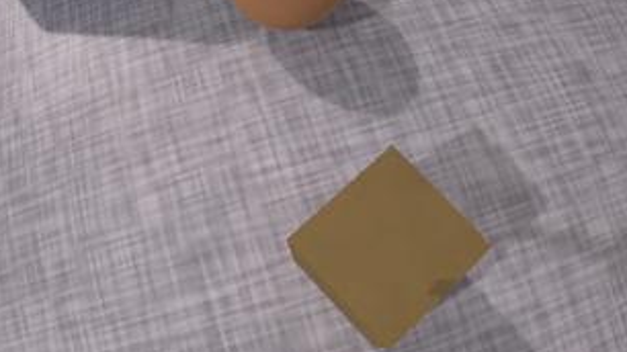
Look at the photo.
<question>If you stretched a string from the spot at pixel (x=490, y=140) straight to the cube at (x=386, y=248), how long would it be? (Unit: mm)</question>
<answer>I get 104 mm.</answer>
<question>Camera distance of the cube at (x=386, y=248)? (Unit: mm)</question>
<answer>That's 172 mm.</answer>
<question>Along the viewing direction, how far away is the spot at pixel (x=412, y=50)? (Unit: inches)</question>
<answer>Close to 10.2 in.</answer>
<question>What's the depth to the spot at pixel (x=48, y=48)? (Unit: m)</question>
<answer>I'd say 0.265 m.</answer>
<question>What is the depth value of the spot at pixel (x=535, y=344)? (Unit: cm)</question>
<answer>Around 20.9 cm.</answer>
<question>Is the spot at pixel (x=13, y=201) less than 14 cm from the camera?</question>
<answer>no</answer>
